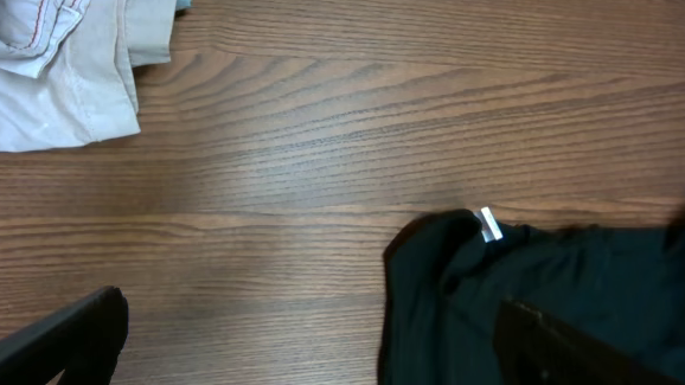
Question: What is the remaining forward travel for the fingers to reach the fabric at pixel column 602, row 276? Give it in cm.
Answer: about 20.9 cm

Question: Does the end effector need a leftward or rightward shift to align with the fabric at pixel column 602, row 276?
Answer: right

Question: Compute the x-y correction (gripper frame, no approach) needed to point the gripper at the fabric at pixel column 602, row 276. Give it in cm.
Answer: 27.3 cm right, 17.4 cm down

